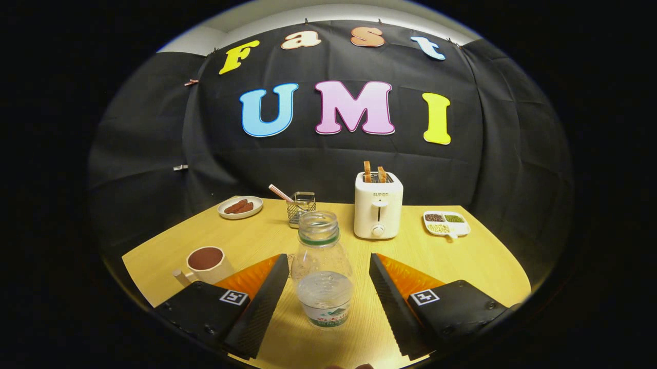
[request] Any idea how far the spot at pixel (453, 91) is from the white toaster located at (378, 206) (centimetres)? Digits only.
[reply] 83.2
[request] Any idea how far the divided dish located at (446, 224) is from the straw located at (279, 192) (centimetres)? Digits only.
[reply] 51.0
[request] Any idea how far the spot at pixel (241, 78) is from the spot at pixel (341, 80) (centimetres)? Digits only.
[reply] 58.6
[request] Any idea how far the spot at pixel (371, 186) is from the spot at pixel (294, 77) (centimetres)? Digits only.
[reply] 70.6
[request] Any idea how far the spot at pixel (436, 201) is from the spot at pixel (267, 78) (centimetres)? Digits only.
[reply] 111.0
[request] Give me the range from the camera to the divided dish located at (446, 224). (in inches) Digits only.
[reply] 16.6
